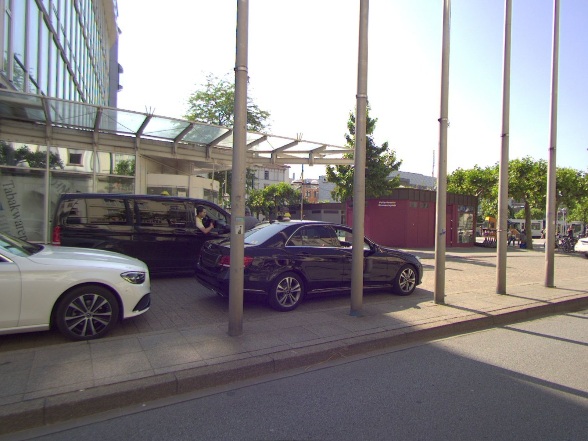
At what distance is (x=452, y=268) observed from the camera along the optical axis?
11.3 m

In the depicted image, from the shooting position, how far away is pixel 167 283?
24.2ft

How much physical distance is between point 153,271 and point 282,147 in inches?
316

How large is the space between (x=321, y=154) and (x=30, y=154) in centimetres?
1070

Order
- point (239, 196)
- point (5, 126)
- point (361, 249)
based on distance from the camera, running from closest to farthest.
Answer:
point (239, 196), point (361, 249), point (5, 126)

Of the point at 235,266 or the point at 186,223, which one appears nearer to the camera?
the point at 235,266

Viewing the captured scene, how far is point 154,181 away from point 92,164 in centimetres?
211

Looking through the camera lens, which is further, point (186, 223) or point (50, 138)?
point (50, 138)

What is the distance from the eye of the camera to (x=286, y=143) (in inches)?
548

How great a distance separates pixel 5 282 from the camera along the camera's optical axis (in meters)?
3.85

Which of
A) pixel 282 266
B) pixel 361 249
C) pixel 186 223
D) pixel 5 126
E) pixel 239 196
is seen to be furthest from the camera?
pixel 5 126

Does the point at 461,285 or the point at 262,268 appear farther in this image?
the point at 461,285

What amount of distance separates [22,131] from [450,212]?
72.9ft

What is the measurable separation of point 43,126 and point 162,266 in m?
6.95

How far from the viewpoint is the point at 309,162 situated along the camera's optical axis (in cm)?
1520

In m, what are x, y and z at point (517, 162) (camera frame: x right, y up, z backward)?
(14.57, 3.66, -23.88)

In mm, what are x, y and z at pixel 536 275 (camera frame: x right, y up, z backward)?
(6959, -1511, -10515)

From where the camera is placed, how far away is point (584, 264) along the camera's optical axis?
45.7 ft

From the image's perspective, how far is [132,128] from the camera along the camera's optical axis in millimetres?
12415

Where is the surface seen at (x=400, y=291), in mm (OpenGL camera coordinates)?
(2179, -1401, -7421)

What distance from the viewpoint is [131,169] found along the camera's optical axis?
12743 mm

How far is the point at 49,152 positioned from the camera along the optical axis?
11715 mm

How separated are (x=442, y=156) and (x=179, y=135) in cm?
933
